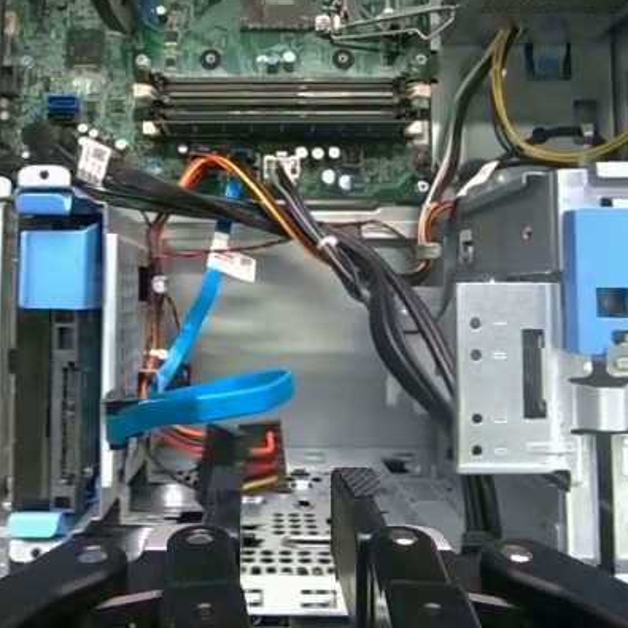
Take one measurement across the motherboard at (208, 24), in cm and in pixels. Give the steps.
True span ≈ 24.2 cm
Endpoints: (5, 15), (429, 35)
Span in pixels = √((429 − 5)² + (35 − 15)²) = 424 px
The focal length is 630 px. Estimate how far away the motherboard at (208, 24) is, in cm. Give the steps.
Depth = focal length × true span ÷ span in pixels = 630 × 24.2 ÷ 424 = 36.0 cm
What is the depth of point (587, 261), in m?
0.194
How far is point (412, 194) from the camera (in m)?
0.353
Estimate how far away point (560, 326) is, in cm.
20.3
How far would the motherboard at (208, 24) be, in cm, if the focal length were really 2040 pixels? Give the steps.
Depth = focal length × true span ÷ span in pixels = 2040 × 24.2 ÷ 424 = 116.4 cm
